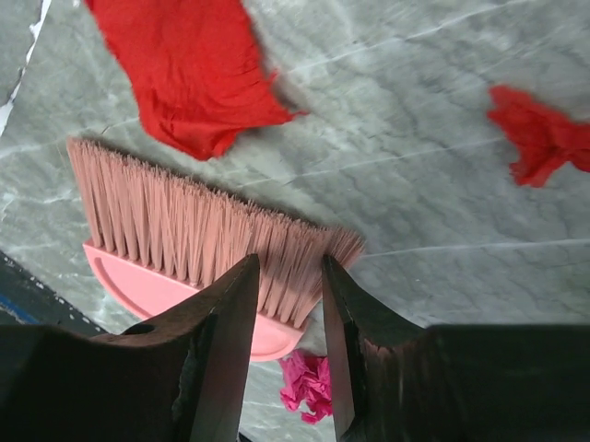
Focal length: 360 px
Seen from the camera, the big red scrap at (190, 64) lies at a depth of 11.4 centimeters.
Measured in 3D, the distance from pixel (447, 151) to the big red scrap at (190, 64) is 8.5 centimeters.
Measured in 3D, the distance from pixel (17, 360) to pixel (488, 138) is 11.4 centimeters.
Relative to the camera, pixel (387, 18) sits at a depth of 9.5 centimeters.
